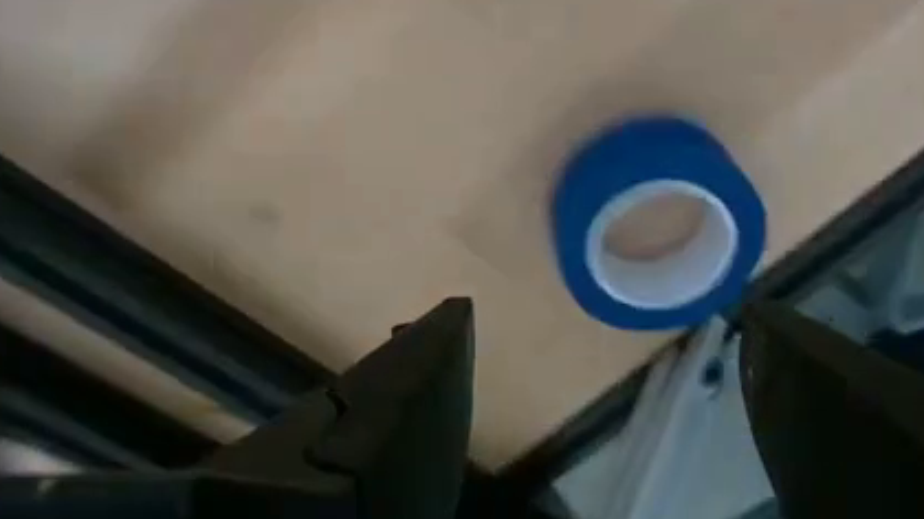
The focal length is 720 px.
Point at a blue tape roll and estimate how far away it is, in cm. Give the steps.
Location: (654, 157)
Opposite edges: (553, 223), (764, 223)
Size in pixels = 764 - 553 = 211 px
Real size ≈ 6.2 cm
Depth = focal length * real size / size in pixels = 720 * 6.2 / 211 = 21.2 cm
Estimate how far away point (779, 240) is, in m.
0.236
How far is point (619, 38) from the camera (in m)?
0.202
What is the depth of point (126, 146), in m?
0.210
